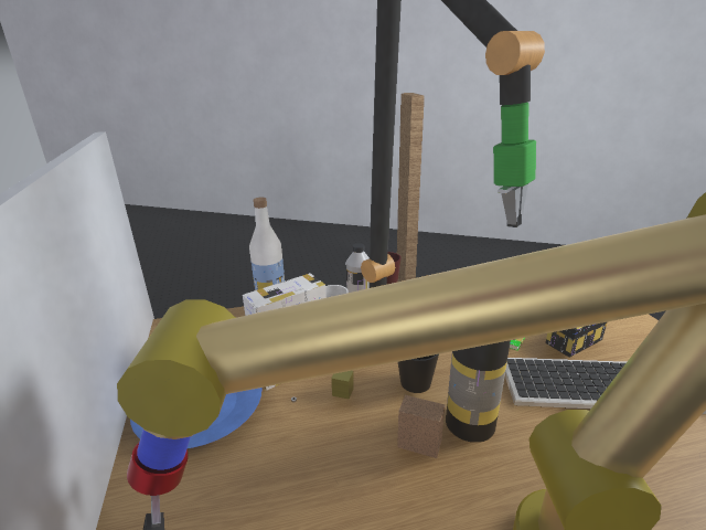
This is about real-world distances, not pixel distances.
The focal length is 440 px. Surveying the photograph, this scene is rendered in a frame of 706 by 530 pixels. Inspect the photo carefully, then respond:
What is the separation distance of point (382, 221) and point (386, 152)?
157 millimetres

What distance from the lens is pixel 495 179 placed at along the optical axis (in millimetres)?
722

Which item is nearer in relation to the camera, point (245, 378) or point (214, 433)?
point (245, 378)

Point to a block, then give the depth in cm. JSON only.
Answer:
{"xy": [342, 384], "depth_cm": 84.9}

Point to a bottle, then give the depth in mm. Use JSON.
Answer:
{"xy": [265, 250], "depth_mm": 1037}

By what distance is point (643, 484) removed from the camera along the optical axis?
47.6cm

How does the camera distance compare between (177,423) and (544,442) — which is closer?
(177,423)

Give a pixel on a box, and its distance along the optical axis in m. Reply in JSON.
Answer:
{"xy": [420, 425], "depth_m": 0.715}

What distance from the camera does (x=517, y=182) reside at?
0.70 metres

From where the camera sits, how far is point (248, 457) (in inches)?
29.27

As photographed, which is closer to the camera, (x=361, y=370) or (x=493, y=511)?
(x=493, y=511)

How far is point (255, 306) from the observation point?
806mm

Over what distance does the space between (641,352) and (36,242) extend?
73.0cm

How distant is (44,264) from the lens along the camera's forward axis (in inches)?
23.14

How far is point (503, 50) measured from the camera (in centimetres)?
63.4

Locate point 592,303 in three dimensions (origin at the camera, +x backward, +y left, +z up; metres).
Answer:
(-0.392, -0.212, -0.034)

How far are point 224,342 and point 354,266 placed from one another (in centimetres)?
70.0

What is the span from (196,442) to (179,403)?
35.6 cm

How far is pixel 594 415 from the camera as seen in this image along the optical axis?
1.648 feet

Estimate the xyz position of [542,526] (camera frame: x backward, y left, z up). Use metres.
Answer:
(-0.577, -0.246, -0.339)
